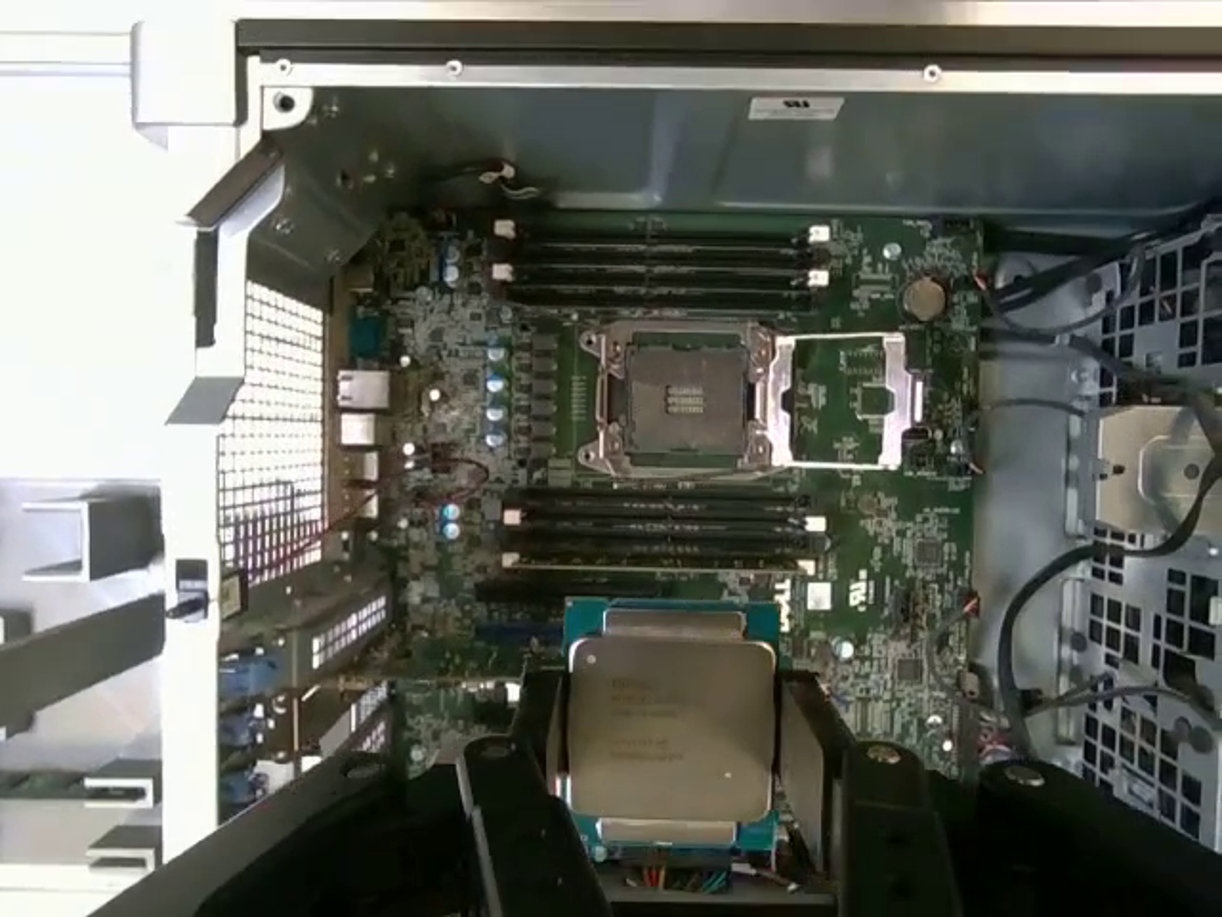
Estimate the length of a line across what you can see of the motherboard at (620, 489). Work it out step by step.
Physical size: about 28.0 cm
Opposite edges: (403, 489), (970, 491)
Size in the image = sqrt((970 - 403)^2 + (491 - 489)^2) = 567 px
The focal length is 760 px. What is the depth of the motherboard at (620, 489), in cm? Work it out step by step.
Distance = focal length * physical size / size in the image = 760 * 28.0 / 567 = 37.5 cm
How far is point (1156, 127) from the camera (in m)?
0.25
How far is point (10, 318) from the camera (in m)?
0.40
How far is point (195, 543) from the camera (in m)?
0.22
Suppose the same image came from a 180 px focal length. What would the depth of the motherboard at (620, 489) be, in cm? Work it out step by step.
Distance = focal length * physical size / size in the image = 180 * 28.0 / 567 = 8.9 cm
